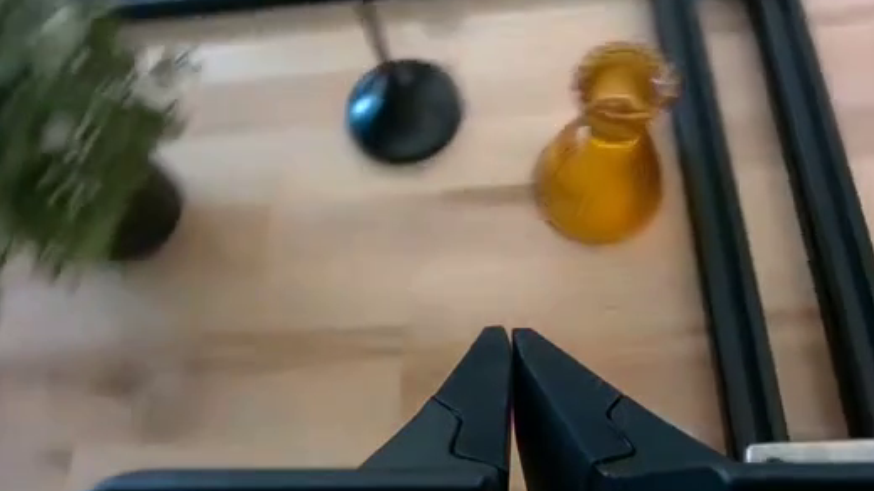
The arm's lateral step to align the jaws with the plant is 15 cm left.
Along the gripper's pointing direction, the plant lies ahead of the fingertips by 9 cm.
